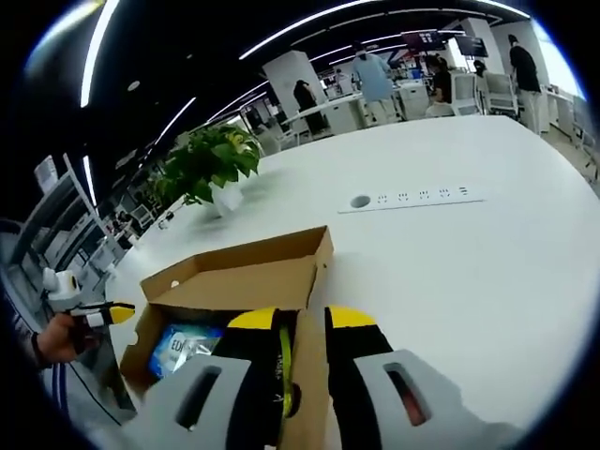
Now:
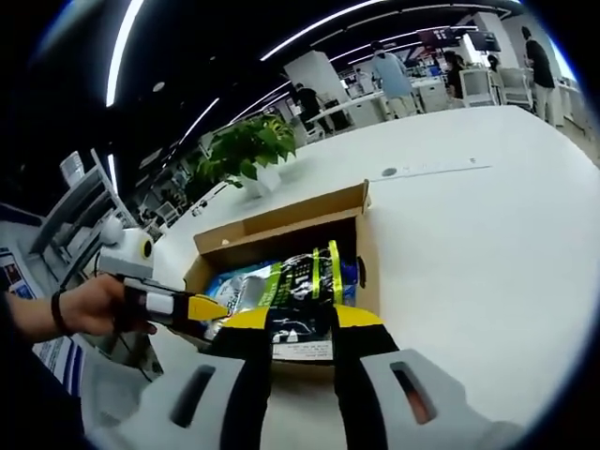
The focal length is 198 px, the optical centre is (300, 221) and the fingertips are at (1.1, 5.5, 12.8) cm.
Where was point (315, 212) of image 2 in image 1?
[266, 256]
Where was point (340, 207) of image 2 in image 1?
[293, 254]
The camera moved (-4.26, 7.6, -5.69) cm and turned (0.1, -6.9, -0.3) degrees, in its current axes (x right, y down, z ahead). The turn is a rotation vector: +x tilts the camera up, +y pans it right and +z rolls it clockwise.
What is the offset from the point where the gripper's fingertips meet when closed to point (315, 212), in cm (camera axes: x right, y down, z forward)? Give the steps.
Match in image 1: (266, 256)
Lens distortion: small
Without the rotation = (266, 256) rotated by (-0.1, 6.9, 0.3) degrees = (290, 256)
Disparity in y = 256 − 212 = 44 px
Pixels from centre = 256 − 221 = 35 px
Depth = (focal length × move down − pixels from centre × move ahead) / disparity = (198 × 7.6 − 35 × (-5.69)) / 44 = (1504.8 − (-199.15)) / 44 = 1703.95 / 44 = 38.7 cm
Right of the camera = (x − centre x) × depth / focal length = (315 − 300) × 38.7 / 198 = 2.9 cm
Down from the camera = (y − centre y) × depth / focal length = (212 − 221) × 38.7 / 198 = -1.8 cm
From the fingertips = (right, down, depth) − fingertips = (2.9, -1.8, 38.7) − (1.1, 5.5, 12.8) = (1.8, -7.3, 25.9) cm
Between the fingers? no
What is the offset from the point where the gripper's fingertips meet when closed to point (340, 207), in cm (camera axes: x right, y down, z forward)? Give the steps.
Match in image 1: (293, 254)
Lens distortion: small
Without the rotation = (293, 254) rotated by (-0.1, 6.9, 0.3) degrees = (317, 254)
Disparity in y = 254 − 207 = 47 px
Pixels from centre = 254 − 221 = 33 px
Depth = (focal length × move down − pixels from centre × move ahead) / disparity = (198 × 7.6 − 33 × (-5.69)) / 47 = (1504.8 − (-187.77)) / 47 = 1692.57 / 47 = 36.0 cm
Right of the camera = (x − centre x) × depth / focal length = (340 − 300) × 36.0 / 198 = 7.3 cm
Down from the camera = (y − centre y) × depth / focal length = (207 − 221) × 36.0 / 198 = -2.5 cm
From the fingertips = (right, down, depth) − fingertips = (7.3, -2.5, 36.0) − (1.1, 5.5, 12.8) = (6.2, -8.0, 23.2) cm
Between the fingers? no
